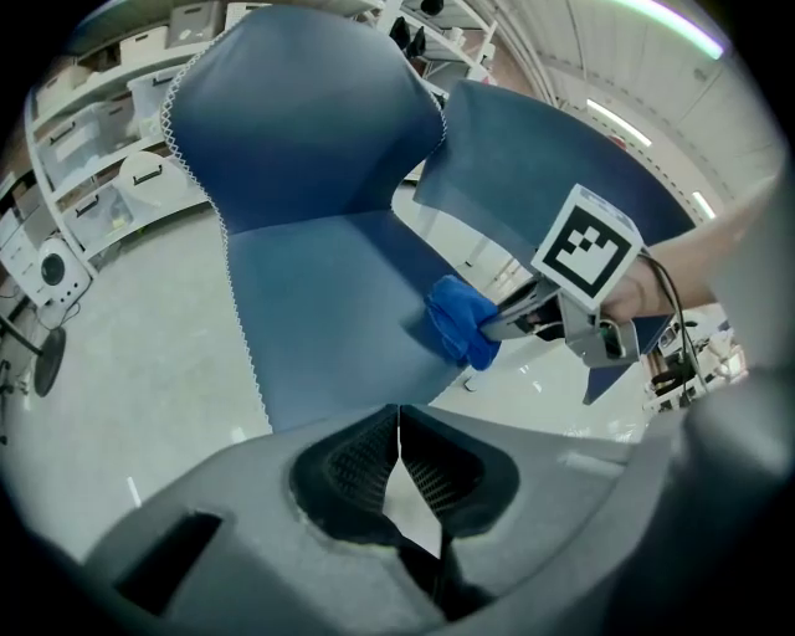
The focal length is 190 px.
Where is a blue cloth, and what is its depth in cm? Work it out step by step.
Position in the image: (460, 309)
Endpoints: (428, 297), (497, 350)
Span in the image = sqrt((497 - 428)^2 + (350 - 297)^2) = 87 px
Physical span: about 12.0 cm
Depth = focal length * physical span / span in the image = 190 * 12.0 / 87 = 26.2 cm
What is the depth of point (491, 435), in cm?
6.6
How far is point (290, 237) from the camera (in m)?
0.29
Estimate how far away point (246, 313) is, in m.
0.20
